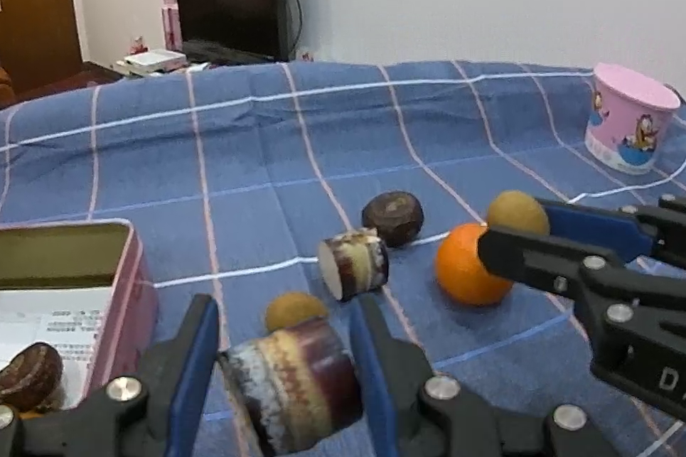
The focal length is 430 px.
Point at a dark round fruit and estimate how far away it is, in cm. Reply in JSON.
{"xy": [392, 213], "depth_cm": 25.9}
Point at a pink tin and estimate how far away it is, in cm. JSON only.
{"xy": [633, 107], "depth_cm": 29.7}
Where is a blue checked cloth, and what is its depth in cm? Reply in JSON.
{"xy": [234, 168], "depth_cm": 34.4}
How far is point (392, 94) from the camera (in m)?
0.380
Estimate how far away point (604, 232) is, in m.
0.129
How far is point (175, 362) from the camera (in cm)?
8.7
